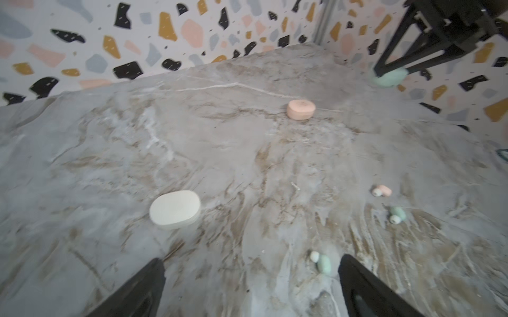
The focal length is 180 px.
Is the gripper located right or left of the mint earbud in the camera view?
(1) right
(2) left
2
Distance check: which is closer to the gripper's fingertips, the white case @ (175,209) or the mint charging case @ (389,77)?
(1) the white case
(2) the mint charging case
1
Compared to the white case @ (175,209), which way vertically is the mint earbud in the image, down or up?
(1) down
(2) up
1
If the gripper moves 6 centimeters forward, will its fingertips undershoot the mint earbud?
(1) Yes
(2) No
1
